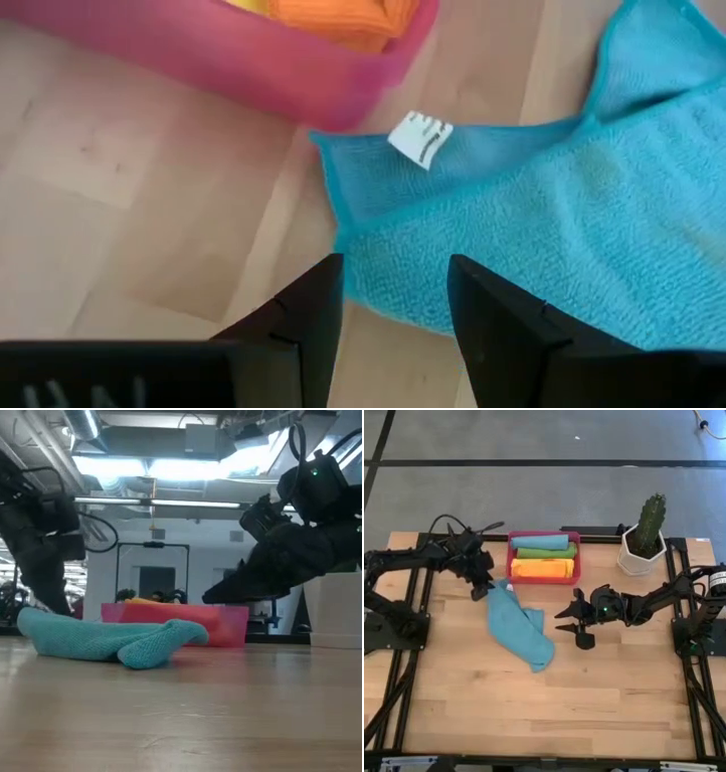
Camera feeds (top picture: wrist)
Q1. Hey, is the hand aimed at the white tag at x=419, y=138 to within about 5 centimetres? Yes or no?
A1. yes

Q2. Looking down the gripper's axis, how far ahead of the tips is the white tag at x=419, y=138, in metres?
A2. About 0.058 metres, forward only.

